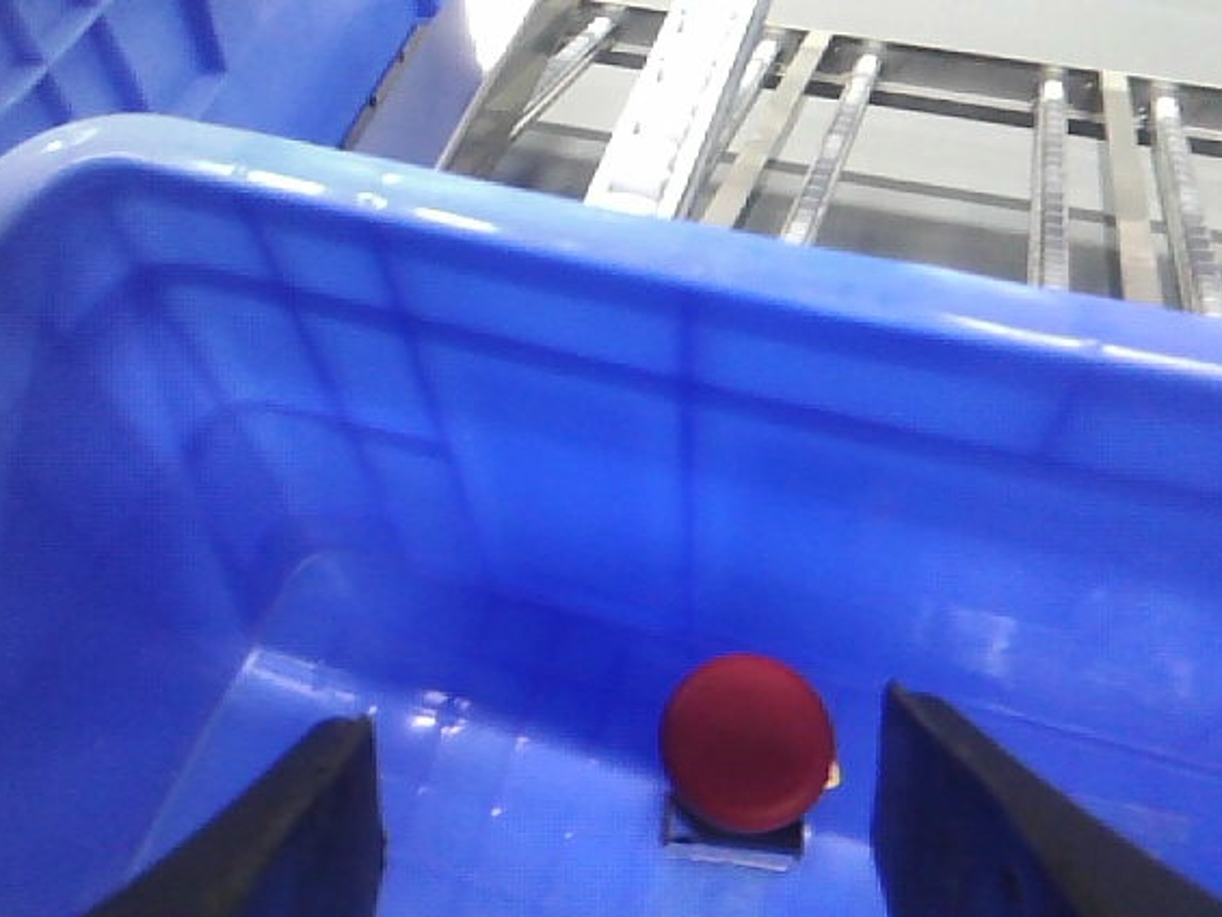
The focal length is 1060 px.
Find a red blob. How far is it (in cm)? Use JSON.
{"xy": [749, 751], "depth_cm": 22.6}
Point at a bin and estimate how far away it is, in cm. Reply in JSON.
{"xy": [306, 433], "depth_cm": 27.9}
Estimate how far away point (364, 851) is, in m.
0.11
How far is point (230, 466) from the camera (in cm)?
28.6
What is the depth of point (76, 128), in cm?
21.5
